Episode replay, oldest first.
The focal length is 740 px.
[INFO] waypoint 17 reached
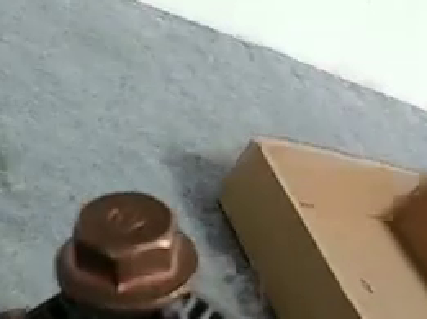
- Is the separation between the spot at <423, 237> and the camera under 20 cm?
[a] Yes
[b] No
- [b]
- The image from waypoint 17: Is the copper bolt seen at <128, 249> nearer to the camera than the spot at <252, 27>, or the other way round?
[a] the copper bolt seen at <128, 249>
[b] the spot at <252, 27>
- [a]
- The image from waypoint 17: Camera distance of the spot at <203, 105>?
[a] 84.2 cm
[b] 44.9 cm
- [b]
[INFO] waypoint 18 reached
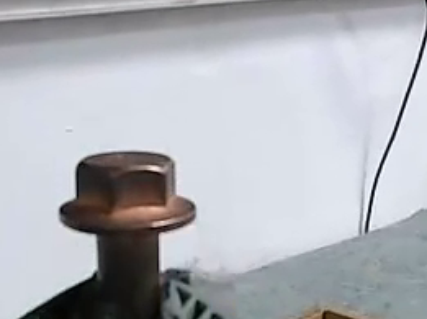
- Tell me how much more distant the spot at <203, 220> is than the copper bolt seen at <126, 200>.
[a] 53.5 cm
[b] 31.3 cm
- [a]
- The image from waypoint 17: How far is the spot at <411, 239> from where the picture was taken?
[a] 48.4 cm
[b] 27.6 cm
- [a]
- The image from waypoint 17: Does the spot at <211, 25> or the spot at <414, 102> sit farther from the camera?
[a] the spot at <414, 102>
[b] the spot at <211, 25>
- [a]
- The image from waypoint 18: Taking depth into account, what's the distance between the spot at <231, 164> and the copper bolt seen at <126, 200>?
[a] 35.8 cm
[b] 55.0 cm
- [b]
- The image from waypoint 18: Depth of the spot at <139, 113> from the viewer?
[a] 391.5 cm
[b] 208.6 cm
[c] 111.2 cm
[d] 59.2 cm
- [d]
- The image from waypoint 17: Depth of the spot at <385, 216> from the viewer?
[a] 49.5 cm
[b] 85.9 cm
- [a]
